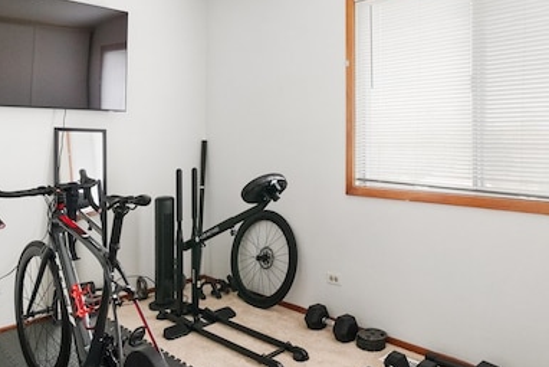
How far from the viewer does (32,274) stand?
2849mm

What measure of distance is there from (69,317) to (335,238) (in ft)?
6.26

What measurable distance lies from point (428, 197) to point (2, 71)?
9.82 feet

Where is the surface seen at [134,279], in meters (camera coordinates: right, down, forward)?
(-1.26, 0.89, 4.36)

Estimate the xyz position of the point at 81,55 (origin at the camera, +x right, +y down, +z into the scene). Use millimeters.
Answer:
(-1460, -961, 3827)

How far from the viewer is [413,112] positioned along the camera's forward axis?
3.14 meters

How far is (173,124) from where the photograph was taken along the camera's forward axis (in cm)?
457

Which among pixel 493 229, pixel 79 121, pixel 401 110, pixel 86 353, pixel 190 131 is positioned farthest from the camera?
pixel 190 131

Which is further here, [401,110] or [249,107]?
[249,107]

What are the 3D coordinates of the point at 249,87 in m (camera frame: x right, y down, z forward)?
(-0.21, -0.84, 4.32)

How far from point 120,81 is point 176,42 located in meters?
0.80

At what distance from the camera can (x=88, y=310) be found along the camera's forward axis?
7.80 ft

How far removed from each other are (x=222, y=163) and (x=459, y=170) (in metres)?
2.39

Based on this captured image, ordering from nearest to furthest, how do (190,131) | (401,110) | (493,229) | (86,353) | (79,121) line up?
(86,353) → (493,229) → (401,110) → (79,121) → (190,131)

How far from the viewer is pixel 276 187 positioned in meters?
3.27

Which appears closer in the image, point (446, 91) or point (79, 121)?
point (446, 91)

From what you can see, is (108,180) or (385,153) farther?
(108,180)

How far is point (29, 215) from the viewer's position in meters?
3.70

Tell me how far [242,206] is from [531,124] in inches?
101

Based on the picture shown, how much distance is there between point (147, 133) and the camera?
4.37 m

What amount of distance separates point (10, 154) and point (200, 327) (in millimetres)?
1860

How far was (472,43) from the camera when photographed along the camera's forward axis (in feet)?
9.24

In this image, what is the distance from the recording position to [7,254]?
11.8 ft
